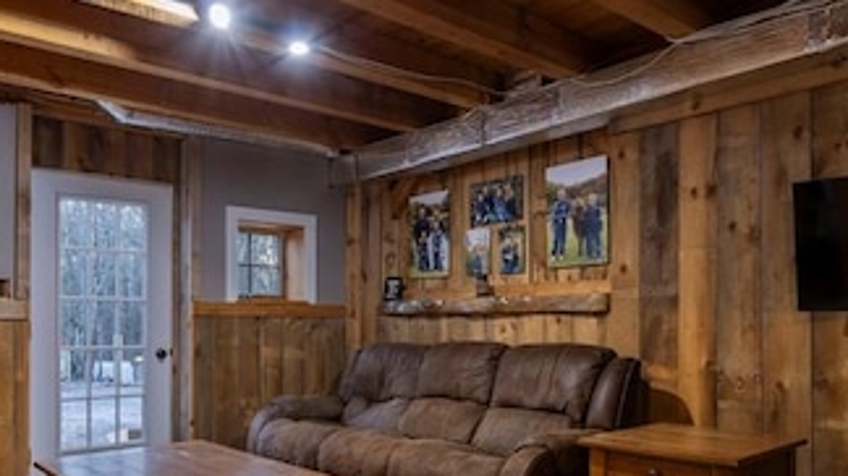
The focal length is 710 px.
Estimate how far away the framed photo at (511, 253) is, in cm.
430.1
